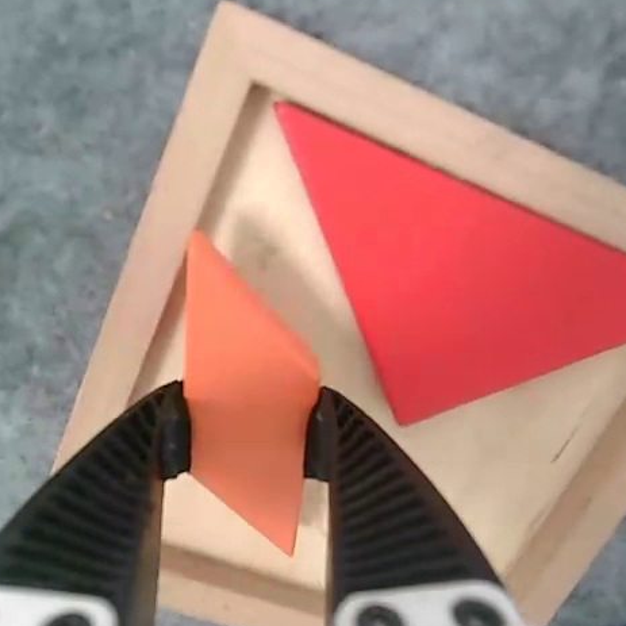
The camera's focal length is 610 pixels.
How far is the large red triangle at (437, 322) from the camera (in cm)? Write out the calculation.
True size ≈ 4.8 cm
Edge pixels: (396, 416), (495, 196)
Apparent size = √((495 - 396)² + (416 - 196)²) = 241 px
Distance from the camera = focal length · true size / apparent size = 610 · 4.8 / 241 = 12.1 cm
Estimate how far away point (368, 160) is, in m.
0.113
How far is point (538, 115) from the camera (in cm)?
11.9
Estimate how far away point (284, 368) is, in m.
0.114
